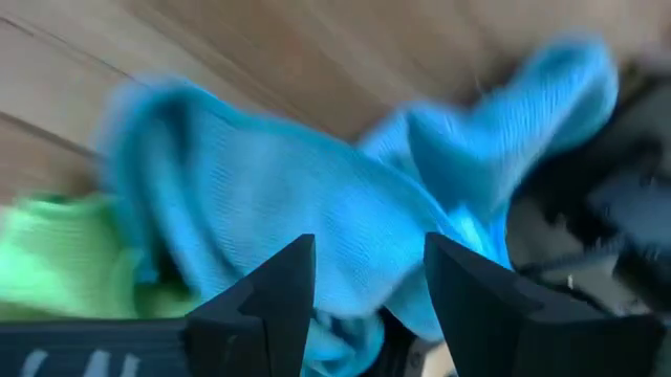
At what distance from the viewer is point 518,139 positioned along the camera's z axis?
139 mm

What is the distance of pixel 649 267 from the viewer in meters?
0.14

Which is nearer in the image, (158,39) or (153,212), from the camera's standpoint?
(158,39)

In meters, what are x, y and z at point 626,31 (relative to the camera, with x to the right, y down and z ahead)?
(0.128, -0.071, 0.151)

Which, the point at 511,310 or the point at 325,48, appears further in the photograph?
the point at 325,48

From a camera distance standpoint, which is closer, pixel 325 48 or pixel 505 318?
pixel 505 318

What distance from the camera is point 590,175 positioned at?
17.0 centimetres

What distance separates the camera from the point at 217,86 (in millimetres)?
129

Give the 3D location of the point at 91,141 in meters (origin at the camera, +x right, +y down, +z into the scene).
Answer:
(-0.096, -0.019, 0.131)

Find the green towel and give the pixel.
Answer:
(52, 261)

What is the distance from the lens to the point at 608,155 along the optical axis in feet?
0.55

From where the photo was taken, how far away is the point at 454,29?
0.14 m

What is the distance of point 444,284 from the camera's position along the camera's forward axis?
9.0 centimetres

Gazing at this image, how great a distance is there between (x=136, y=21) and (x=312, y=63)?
6.1 centimetres

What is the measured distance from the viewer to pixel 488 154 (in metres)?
0.14

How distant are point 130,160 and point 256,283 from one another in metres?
0.10

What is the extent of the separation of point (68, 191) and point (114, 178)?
0.03 meters

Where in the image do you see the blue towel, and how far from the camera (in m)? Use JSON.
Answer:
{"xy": [314, 199], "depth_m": 0.142}

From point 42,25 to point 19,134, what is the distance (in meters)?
0.04
